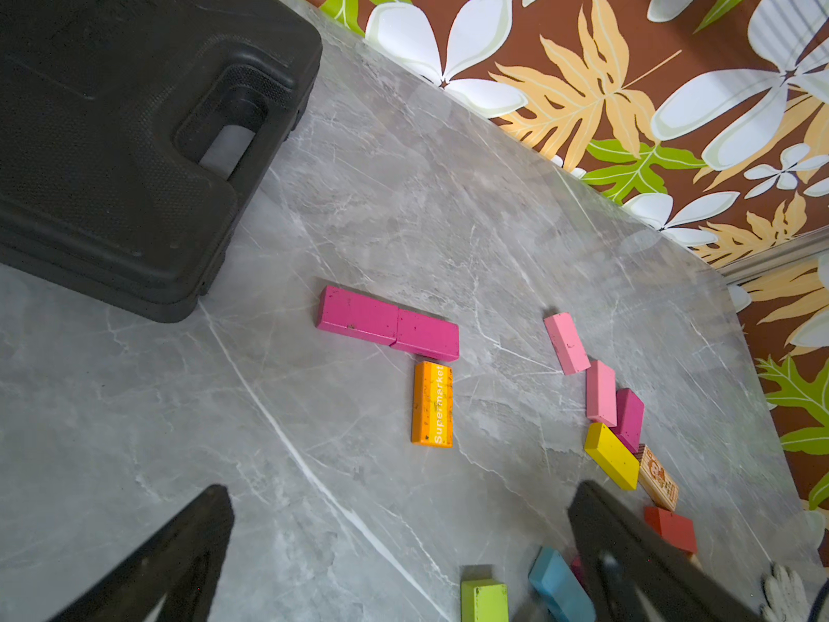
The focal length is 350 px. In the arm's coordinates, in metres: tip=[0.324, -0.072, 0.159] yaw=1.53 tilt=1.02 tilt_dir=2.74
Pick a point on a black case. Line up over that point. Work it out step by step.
Black case: at (72, 102)
Going straight down, the gripper lands at: (281, 495)
Offset right in the image ≈ -0.135 m
Offset up in the image ≈ 0.159 m
Image right, in the arm's axes = (cos(yaw), sin(yaw)) = (cos(1.53), sin(1.53)) = (0.041, 0.999)
Image up, in the arm's axes = (-sin(yaw), cos(yaw)) = (-0.999, 0.041)
Move = offset right · image right + offset up · image up = -0.135 · (0.041, 0.999) + 0.159 · (-0.999, 0.041) = (-0.164, -0.128) m
Target = tip + move = (0.324, -0.072) + (-0.164, -0.128) = (0.160, -0.200) m
Distance to move = √((-0.164)² + (-0.128)²) = 0.208 m
Already lined up (within 0.02 m)? 0.208 ≥ 0.02, so no
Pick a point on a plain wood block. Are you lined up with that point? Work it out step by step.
Plain wood block: at (358, 316)
Going straight down, the gripper lands at: (281, 495)
Offset right in the image ≈ 0.036 m
Offset up in the image ≈ 0.112 m
Image right, in the arm's axes = (cos(yaw), sin(yaw)) = (cos(1.53), sin(1.53)) = (0.041, 0.999)
Image up, in the arm's axes = (-sin(yaw), cos(yaw)) = (-0.999, 0.041)
Move = offset right · image right + offset up · image up = 0.036 · (0.041, 0.999) + 0.112 · (-0.999, 0.041) = (-0.110, 0.041) m
Target = tip + move = (0.324, -0.072) + (-0.110, 0.041) = (0.214, -0.031) m
Distance to move = √((-0.110)² + 0.041²) = 0.117 m
Lined up (within 0.02 m)? 0.117 ≥ 0.02, so no
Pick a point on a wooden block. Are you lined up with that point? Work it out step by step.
Wooden block: at (562, 331)
Going straight down, the gripper lands at: (281, 495)
Offset right in the image ≈ 0.267 m
Offset up in the image ≈ 0.143 m
Image right, in the arm's axes = (cos(yaw), sin(yaw)) = (cos(1.53), sin(1.53)) = (0.041, 0.999)
Image up, in the arm's axes = (-sin(yaw), cos(yaw)) = (-0.999, 0.041)
Move = offset right · image right + offset up · image up = 0.267 · (0.041, 0.999) + 0.143 · (-0.999, 0.041) = (-0.132, 0.273) m
Target = tip + move = (0.324, -0.072) + (-0.132, 0.273) = (0.192, 0.201) m
Distance to move = √((-0.132)² + 0.273²) = 0.303 m
Lined up (within 0.02 m)? 0.303 ≥ 0.02, so no
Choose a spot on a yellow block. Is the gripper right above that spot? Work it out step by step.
Yellow block: at (434, 377)
Going straight down, the gripper lands at: (281, 495)
Offset right in the image ≈ 0.103 m
Offset up in the image ≈ 0.077 m
Image right, in the arm's axes = (cos(yaw), sin(yaw)) = (cos(1.53), sin(1.53)) = (0.041, 0.999)
Image up, in the arm's axes = (-sin(yaw), cos(yaw)) = (-0.999, 0.041)
Move = offset right · image right + offset up · image up = 0.103 · (0.041, 0.999) + 0.077 · (-0.999, 0.041) = (-0.073, 0.106) m
Target = tip + move = (0.324, -0.072) + (-0.073, 0.106) = (0.251, 0.034) m
Distance to move = √((-0.073)² + 0.106²) = 0.129 m
Lined up (within 0.02 m)? 0.129 ≥ 0.02, so no
